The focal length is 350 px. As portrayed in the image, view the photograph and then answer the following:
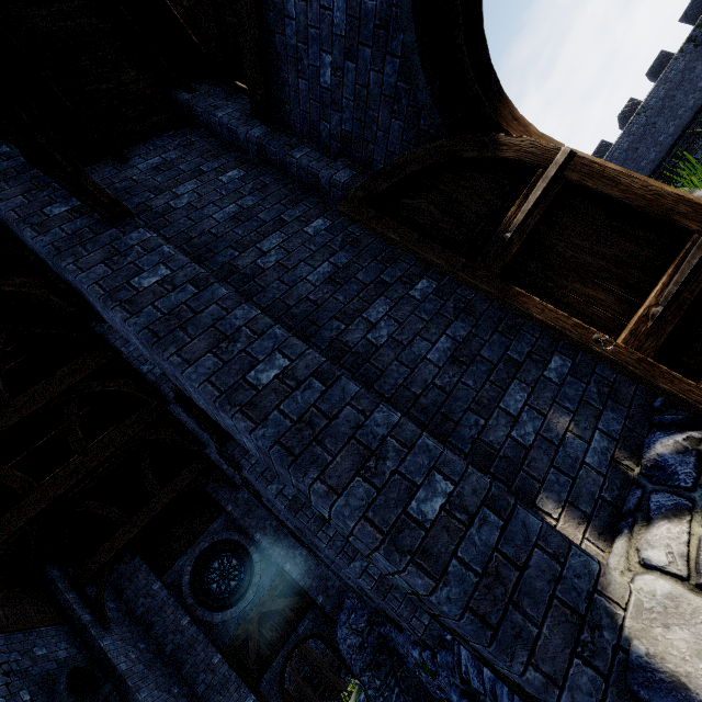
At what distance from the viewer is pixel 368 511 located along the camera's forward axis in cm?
222

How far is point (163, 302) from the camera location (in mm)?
3027

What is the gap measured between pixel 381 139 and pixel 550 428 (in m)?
3.53

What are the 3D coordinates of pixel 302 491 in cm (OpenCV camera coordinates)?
(-37, 106, 263)

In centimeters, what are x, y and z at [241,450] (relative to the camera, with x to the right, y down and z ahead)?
(-161, 147, 519)

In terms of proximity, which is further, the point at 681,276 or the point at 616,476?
the point at 616,476

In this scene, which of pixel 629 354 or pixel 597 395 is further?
pixel 597 395

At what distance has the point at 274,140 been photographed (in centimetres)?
464

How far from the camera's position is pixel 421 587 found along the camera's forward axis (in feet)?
6.67

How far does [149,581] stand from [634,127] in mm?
31678

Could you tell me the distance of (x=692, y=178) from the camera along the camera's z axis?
5.73m

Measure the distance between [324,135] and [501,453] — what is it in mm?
4263

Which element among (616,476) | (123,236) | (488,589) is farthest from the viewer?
(123,236)

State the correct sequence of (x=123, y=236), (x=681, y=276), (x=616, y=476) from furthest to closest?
(x=123, y=236), (x=616, y=476), (x=681, y=276)

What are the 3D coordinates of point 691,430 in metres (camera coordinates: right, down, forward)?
(2.67, 0.62, 2.76)

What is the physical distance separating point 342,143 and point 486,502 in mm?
4287

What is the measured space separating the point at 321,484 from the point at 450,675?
3.40 meters

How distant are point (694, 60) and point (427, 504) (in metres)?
29.5

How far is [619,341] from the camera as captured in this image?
2582 millimetres

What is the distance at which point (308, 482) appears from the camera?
229cm

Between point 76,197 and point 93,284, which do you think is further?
point 76,197

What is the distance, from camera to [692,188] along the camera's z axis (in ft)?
20.1

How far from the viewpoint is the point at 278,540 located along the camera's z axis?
12594 mm
